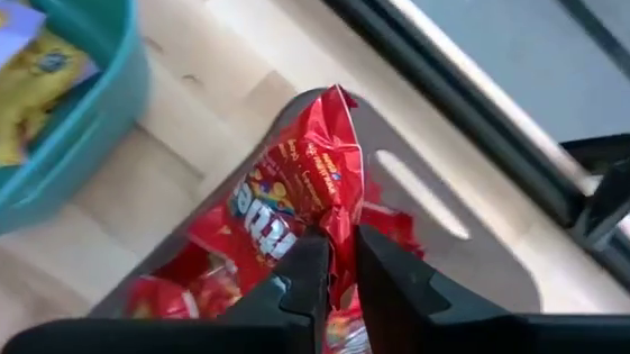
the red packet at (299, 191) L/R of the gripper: Left
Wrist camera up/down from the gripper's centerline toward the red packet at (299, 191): Up
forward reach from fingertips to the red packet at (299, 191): 0.6 cm
